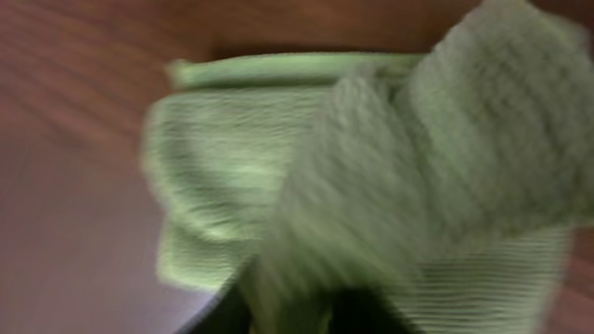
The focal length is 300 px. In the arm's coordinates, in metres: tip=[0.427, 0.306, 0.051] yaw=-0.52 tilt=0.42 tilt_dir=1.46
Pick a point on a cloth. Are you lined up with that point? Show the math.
Cloth: pixel (394, 180)
Where the gripper would land: (293, 276)
Offset right in the image ≈ 0.030 m
Offset up in the image ≈ 0.031 m
Image right, in the arm's axes = (cos(yaw), sin(yaw)) = (cos(-0.52), sin(-0.52)) = (0.868, -0.497)
Image up, in the arm's axes = (-sin(yaw), cos(yaw)) = (0.497, 0.868)
Move = offset right × image right + offset up × image up = 0.030 × (0.868, -0.497) + 0.031 × (0.497, 0.868) = (0.041, 0.012) m
Goal = tip + move = (0.427, 0.306) + (0.041, 0.012) = (0.468, 0.318) m
Distance to move = √(0.041² + 0.012²) = 0.043 m
Lined up (within 0.02 m)? 0.043 ≥ 0.02, so no
